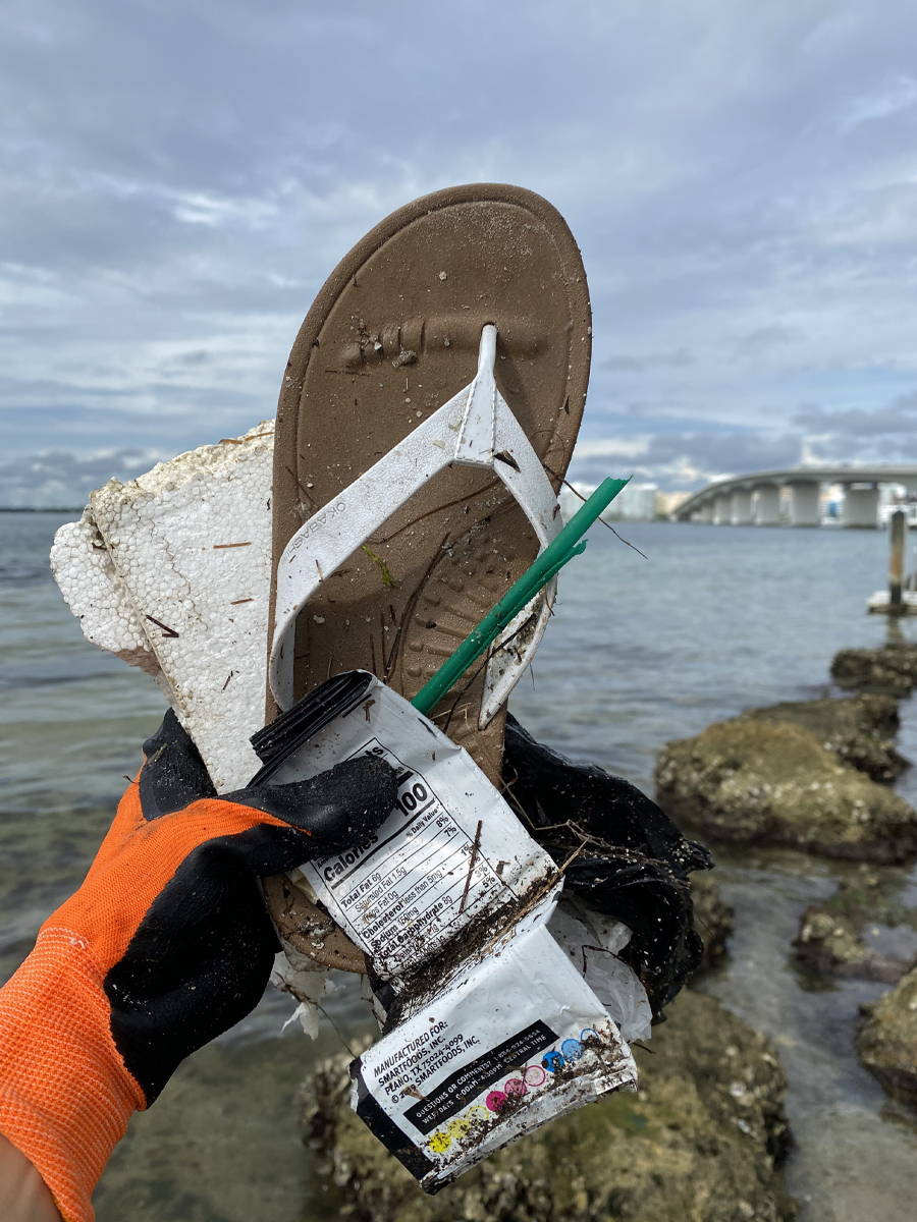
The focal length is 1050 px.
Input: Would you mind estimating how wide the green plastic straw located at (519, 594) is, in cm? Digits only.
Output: 0.7
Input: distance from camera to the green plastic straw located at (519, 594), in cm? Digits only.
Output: 32.5
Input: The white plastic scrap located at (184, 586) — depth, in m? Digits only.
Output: 0.366
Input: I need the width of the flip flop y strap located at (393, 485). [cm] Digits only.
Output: 7.4
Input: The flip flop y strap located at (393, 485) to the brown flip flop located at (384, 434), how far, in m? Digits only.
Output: 0.031
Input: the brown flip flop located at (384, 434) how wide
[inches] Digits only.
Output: 3.7
